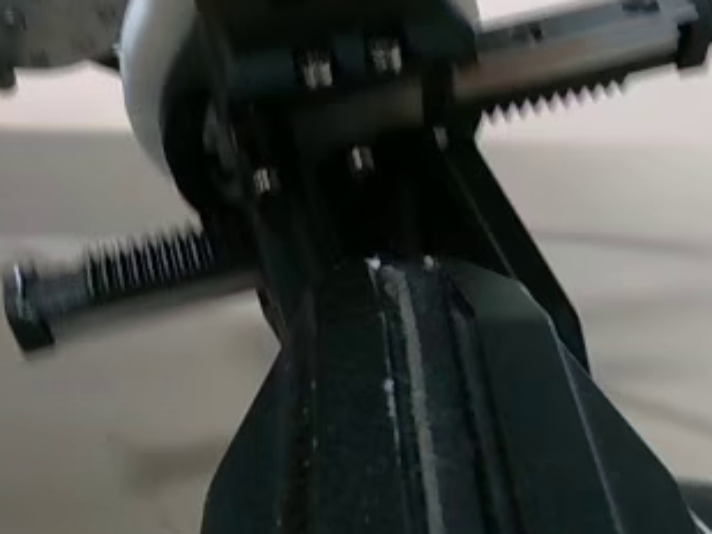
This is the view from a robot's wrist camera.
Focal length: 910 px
### Which of the spot at pixel (245,463) and the spot at pixel (213,21) is at the front, depth-wise?
the spot at pixel (245,463)

### Is the distance from the camera to the spot at pixel (146,532) smaller than the distance from the camera to the spot at pixel (397,286)?
no

### need distance the spot at pixel (535,86) to the spot at pixel (134,514)
Use inches. No need to be exact.
around 5 inches

### I need to know which of the spot at pixel (134,514) and the spot at pixel (607,420) is farther from the camera.
the spot at pixel (134,514)

### Estimate how far the spot at pixel (607,420) lies from the spot at pixel (146,532) in the physical scene. Use inches. No need to be exact.
around 6 inches

